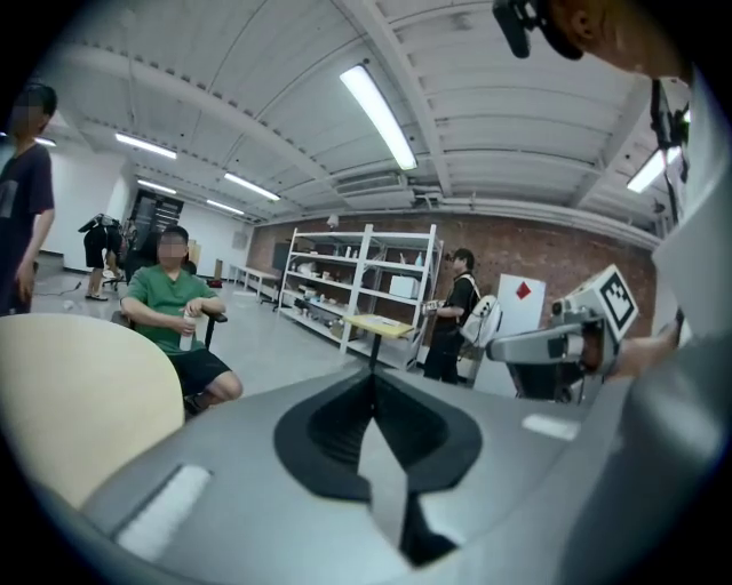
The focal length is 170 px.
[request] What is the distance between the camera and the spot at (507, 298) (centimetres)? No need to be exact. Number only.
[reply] 149
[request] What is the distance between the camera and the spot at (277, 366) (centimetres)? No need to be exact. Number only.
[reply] 166
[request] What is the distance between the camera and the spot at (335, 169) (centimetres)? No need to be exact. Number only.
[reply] 251
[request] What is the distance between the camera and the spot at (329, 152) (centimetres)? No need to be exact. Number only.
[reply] 210
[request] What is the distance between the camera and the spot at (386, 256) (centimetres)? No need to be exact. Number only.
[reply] 293
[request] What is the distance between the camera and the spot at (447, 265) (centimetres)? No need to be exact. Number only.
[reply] 241
